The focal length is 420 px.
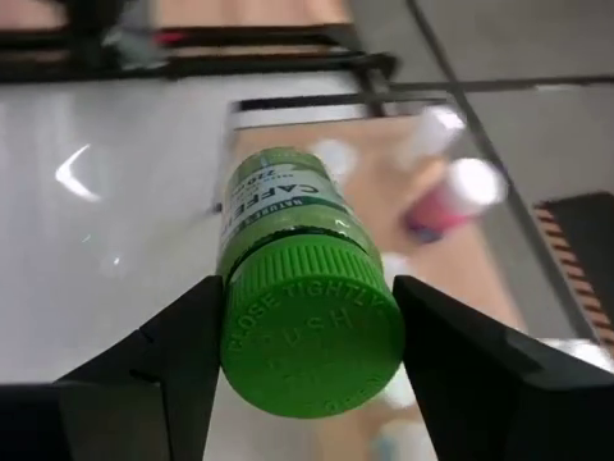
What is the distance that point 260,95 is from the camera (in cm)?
57.2

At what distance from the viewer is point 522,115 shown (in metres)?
2.03

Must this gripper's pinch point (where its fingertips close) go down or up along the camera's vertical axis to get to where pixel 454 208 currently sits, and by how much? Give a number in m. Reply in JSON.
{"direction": "up", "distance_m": 0.035}

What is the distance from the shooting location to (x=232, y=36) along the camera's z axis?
579 millimetres

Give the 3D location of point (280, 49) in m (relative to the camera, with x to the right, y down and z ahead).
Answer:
(-0.039, -0.263, 0.603)

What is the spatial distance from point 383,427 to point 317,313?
23.7 centimetres

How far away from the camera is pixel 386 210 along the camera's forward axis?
0.37 metres

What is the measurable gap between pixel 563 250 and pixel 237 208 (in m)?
1.94

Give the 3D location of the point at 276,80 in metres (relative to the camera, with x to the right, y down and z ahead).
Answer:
(-0.043, -0.213, 0.589)

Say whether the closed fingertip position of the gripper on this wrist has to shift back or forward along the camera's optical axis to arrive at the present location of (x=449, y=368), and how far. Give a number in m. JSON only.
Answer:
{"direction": "back", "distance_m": 0.030}

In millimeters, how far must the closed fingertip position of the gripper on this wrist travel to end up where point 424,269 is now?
260

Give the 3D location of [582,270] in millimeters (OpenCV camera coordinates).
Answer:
(1096, 160, 1724)

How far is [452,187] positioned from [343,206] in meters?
0.20

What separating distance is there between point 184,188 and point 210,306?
1.380ft

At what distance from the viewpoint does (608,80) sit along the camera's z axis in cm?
234.8

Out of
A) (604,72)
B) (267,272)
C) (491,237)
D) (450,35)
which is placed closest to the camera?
(267,272)

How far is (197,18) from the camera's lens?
0.59 m

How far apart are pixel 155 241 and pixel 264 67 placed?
29.6 centimetres

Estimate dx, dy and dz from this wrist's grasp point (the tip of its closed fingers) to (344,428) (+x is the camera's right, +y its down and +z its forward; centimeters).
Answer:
(2.1, 11.4, 17.2)

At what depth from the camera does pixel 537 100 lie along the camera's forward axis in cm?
210.6

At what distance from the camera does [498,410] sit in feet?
0.22

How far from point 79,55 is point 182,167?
7.24 inches

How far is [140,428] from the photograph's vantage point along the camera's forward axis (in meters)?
0.05

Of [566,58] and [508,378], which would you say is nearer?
[508,378]

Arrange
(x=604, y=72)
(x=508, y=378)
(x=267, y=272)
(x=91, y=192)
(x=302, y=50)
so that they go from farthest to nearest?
(x=604, y=72), (x=302, y=50), (x=91, y=192), (x=267, y=272), (x=508, y=378)

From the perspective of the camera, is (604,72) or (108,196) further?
(604,72)

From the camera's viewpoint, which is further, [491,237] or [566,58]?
[566,58]
